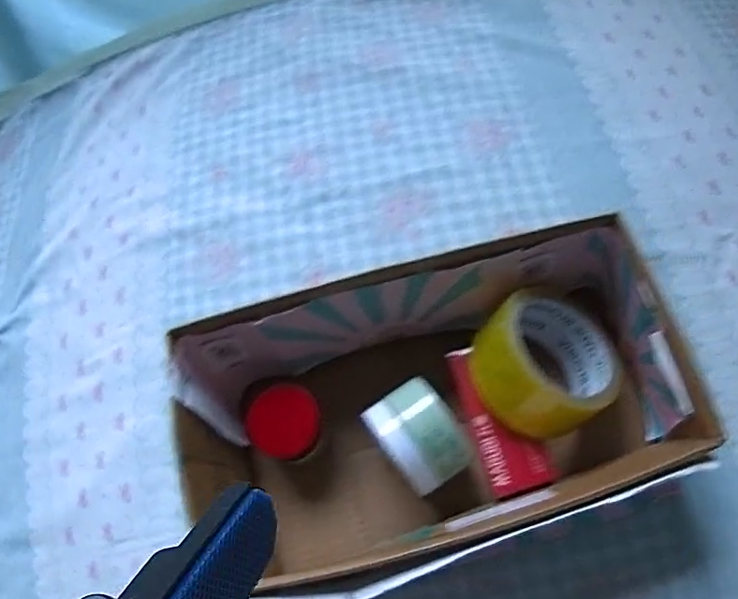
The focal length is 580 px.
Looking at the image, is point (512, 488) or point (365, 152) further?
point (365, 152)

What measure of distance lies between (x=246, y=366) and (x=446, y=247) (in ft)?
0.564

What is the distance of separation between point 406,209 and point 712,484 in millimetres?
308

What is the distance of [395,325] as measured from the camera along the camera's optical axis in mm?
385

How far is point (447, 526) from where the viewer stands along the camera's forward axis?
313 mm

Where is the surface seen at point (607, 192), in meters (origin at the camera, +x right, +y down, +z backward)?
(0.189, -0.090, -0.433)

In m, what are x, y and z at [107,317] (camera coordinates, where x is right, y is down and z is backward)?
(-0.231, 0.012, -0.466)

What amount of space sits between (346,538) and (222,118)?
411 millimetres

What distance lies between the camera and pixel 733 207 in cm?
40.7

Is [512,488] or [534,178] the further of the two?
[534,178]

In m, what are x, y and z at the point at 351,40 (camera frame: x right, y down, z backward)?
(-0.031, -0.272, -0.571)

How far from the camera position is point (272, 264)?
0.456 m

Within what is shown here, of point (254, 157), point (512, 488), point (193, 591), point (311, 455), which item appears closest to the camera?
point (193, 591)

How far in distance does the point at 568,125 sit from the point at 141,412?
428 mm

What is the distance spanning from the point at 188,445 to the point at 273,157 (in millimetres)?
283

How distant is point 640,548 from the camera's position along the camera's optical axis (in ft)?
1.010

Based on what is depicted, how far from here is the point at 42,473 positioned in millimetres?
411

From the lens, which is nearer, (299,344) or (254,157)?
(299,344)

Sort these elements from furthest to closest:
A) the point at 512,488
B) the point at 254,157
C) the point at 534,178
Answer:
the point at 254,157
the point at 534,178
the point at 512,488

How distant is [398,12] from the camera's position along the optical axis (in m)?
0.583

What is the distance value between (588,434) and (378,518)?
0.481ft

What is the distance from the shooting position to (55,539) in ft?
1.257

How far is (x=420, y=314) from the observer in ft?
1.236
